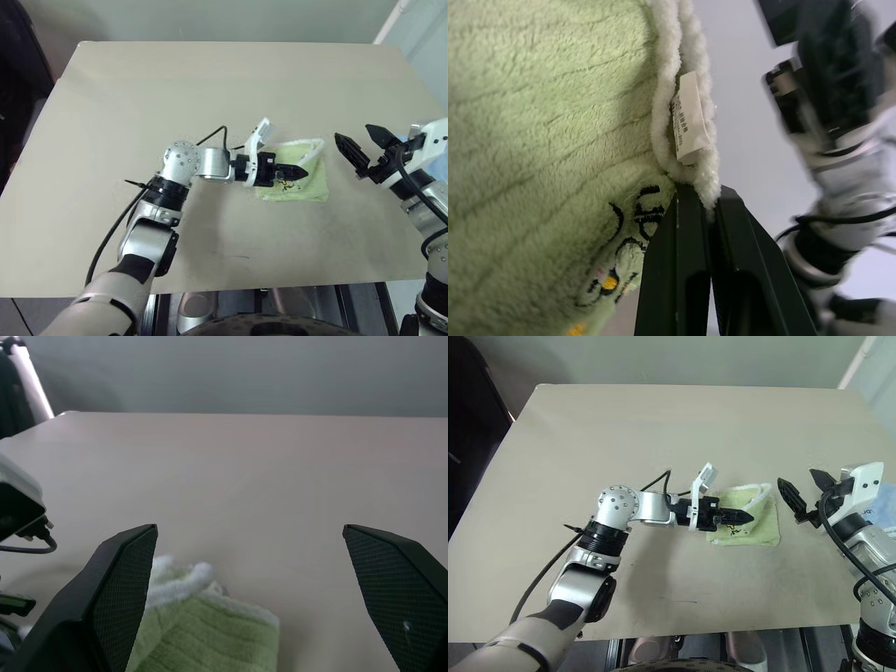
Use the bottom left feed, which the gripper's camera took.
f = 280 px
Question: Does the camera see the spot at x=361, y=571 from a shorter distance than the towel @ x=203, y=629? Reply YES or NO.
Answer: YES.

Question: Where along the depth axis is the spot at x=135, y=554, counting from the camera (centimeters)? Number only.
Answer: 8.0

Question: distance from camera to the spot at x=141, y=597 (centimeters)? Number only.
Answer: 8.4

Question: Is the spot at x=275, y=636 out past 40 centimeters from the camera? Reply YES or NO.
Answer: NO.

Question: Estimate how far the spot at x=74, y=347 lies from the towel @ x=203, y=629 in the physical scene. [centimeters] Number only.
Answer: 98.3

